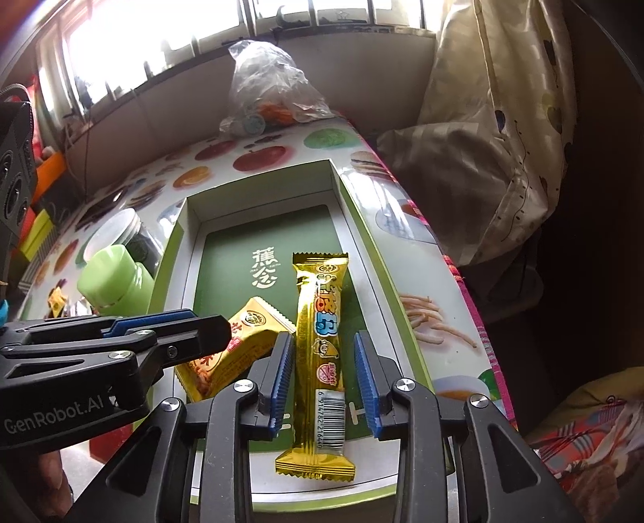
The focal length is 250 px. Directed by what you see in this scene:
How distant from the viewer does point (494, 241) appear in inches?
14.87

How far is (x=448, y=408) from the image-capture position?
6.7cm

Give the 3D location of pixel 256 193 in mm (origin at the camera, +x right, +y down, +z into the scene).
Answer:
(-62, -77, 225)

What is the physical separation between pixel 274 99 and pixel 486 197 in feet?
1.430

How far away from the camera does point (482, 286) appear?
474mm

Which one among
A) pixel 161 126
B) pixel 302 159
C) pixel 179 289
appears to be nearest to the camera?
pixel 179 289

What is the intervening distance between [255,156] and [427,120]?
0.421m

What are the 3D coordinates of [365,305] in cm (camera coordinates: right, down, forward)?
(2.7, 2.0, 15.1)

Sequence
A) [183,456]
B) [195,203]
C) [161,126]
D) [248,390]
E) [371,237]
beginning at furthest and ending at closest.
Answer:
[161,126]
[195,203]
[371,237]
[248,390]
[183,456]

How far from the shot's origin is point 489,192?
382mm

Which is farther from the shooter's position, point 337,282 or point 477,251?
point 477,251

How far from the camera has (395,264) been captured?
171mm

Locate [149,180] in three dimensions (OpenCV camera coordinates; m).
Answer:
(-0.349, -0.190, 0.388)

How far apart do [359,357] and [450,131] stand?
1.631ft

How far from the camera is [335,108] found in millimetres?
501

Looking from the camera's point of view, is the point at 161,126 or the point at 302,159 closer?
the point at 302,159

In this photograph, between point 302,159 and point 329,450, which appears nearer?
point 329,450

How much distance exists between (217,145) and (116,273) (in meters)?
0.402

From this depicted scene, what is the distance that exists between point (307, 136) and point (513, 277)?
535mm

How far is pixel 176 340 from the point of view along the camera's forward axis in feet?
0.275

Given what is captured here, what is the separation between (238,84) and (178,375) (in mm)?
467

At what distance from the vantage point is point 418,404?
0.221ft

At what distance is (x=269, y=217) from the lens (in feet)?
0.735
